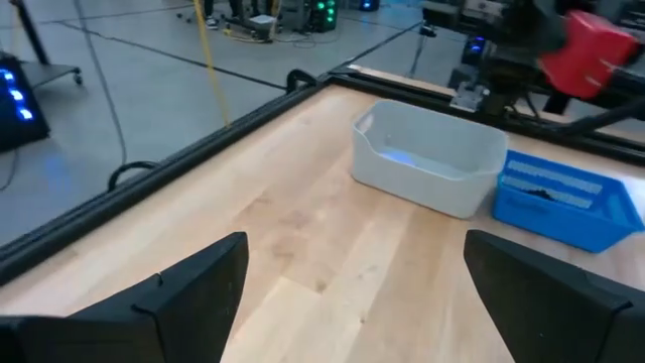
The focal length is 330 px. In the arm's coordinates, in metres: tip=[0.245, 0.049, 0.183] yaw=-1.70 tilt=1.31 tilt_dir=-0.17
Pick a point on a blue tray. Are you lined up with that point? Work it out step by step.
Blue tray: at (595, 222)
Spot straight below the gripper: below the image
Gap right in the image ≈ 0.312 m
Gap up in the image ≈ 0.195 m
Image right, in the arm's axes = (cos(yaw), sin(yaw)) = (cos(-1.70), sin(-1.70)) = (-0.129, -0.992)
Image up, in the arm's axes = (-sin(yaw), cos(yaw)) = (0.992, -0.129)
Move = gap right × image right + gap up × image up = 0.312 × (-0.129, -0.992) + 0.195 × (0.992, -0.129) = (0.153, -0.335) m
Goal = tip + move = (0.245, 0.049) + (0.153, -0.335) = (0.398, -0.286) m
Length of the move = √(0.153² + (-0.335)²) = 0.368 m
Lined up (within 0.02 m)? 0.368 ≥ 0.02, so no
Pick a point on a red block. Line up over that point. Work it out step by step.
Red block: at (578, 67)
Spot straight below the gripper: below the image
Gap right in the image ≈ 0.172 m
Gap up in the image ≈ 0.163 m
Image right, in the arm's axes = (cos(yaw), sin(yaw)) = (cos(-1.70), sin(-1.70)) = (-0.129, -0.992)
Image up, in the arm's axes = (-sin(yaw), cos(yaw)) = (0.992, -0.129)
Move = gap right × image right + gap up × image up = 0.172 × (-0.129, -0.992) + 0.163 × (0.992, -0.129) = (0.140, -0.192) m
Goal = tip + move = (0.245, 0.049) + (0.140, -0.192) = (0.385, -0.143) m
Length of the move = √(0.140² + (-0.192)²) = 0.238 m
Lined up before the move (within 0.02 m)? 0.238 ≥ 0.02, so no
